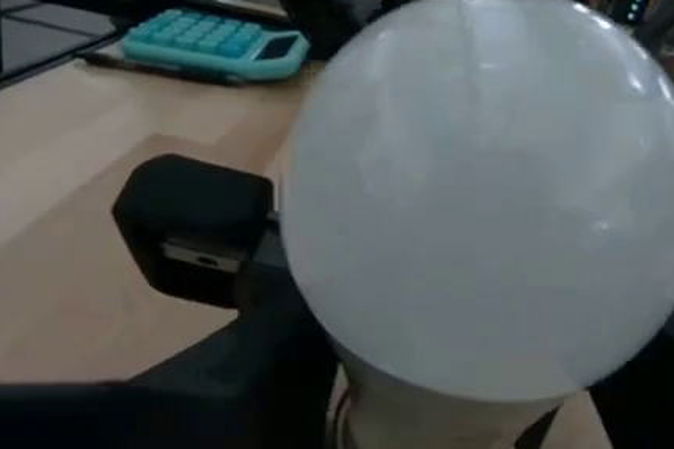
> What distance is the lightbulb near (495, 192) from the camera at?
5.6 cm
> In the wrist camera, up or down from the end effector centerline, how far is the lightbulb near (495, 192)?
Up 3.6 cm
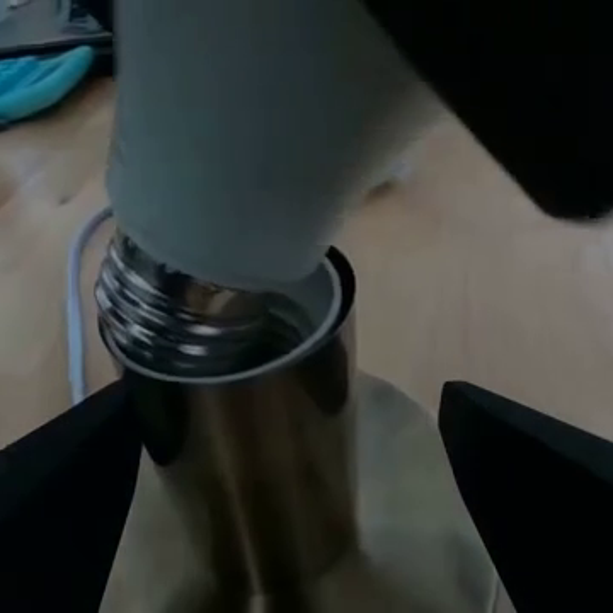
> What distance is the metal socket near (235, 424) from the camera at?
8.9 cm
